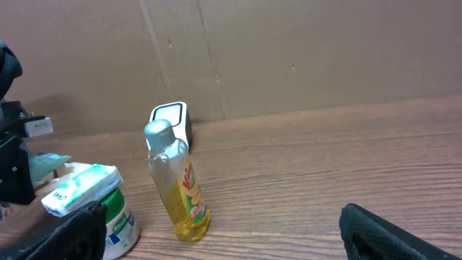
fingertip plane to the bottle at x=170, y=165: 149 mm.
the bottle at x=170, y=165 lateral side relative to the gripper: Left.
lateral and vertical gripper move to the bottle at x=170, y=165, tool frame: 66 mm left / 75 mm down.
